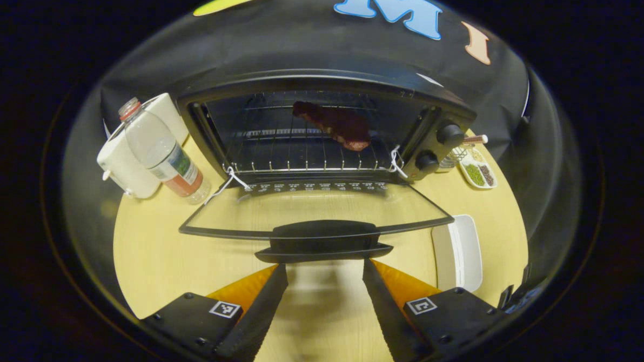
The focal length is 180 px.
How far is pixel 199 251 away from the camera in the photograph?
7.21 inches

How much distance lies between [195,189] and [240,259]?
0.140m

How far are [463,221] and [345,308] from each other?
245 mm

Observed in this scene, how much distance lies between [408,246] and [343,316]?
0.143m

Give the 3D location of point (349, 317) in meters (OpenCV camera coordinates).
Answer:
(0.035, 0.192, 0.149)

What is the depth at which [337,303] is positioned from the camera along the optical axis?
0.162m

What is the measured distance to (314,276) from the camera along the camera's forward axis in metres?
0.183

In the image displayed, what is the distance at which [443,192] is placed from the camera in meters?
0.272

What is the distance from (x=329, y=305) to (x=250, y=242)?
0.455ft

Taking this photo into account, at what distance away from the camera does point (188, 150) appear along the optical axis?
30.4 cm

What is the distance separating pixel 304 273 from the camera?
18.6cm

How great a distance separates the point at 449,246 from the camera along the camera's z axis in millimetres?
181

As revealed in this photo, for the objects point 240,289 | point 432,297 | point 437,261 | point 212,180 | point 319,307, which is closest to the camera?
point 432,297

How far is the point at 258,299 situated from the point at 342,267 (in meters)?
0.139

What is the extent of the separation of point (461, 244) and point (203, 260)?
410mm

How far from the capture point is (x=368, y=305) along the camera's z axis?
158mm

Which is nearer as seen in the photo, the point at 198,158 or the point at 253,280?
the point at 253,280

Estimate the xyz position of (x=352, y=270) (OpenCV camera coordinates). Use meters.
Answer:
(0.039, 0.129, 0.190)

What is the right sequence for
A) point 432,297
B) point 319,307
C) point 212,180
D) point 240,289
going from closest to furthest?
point 432,297 < point 240,289 < point 319,307 < point 212,180

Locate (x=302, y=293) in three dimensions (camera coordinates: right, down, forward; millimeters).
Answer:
(-23, 156, 169)

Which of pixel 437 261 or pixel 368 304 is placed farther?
pixel 437 261

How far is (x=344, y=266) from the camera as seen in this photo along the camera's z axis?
19.4 cm

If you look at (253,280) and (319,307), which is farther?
(319,307)
